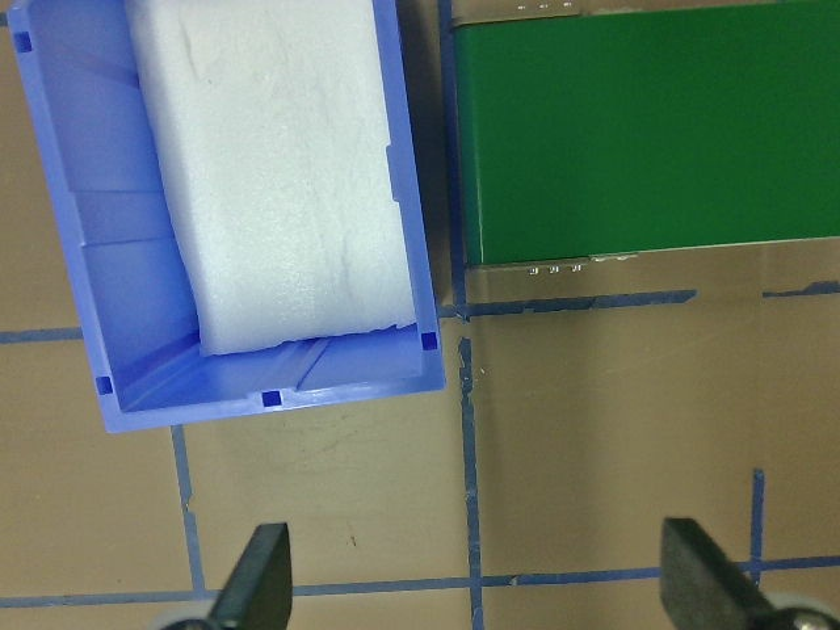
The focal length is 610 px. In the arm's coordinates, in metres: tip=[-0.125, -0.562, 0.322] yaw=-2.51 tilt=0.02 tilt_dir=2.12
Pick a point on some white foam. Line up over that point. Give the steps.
White foam: pixel (264, 95)
Going straight down, the gripper lands at: (448, 371)
Error right in the image ≈ -0.124 m
Error up in the image ≈ 0.176 m
Image right, in the arm's axes = (cos(yaw), sin(yaw)) = (cos(-2.51), sin(-2.51)) = (-0.807, -0.590)
Image up, in the arm's axes = (-sin(yaw), cos(yaw)) = (0.590, -0.807)
Move = error right × image right + error up × image up = -0.124 × (-0.807, -0.590) + 0.176 × (0.590, -0.807) = (0.204, -0.069) m
Target = tip + move = (-0.125, -0.562) + (0.204, -0.069) = (0.079, -0.631) m
Distance to move = √(0.204² + (-0.069)²) = 0.215 m
Already lined up (within 0.02 m)? 0.215 ≥ 0.02, so no
